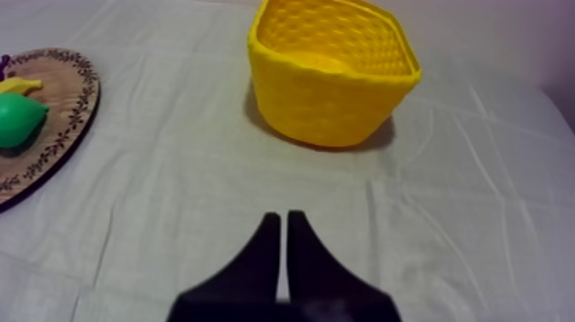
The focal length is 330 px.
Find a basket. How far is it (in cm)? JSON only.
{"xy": [329, 76], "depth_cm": 28.0}
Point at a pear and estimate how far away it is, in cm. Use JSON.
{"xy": [19, 120], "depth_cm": 26.1}
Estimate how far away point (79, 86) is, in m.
0.35
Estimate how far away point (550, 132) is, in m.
0.52
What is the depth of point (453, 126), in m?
0.45
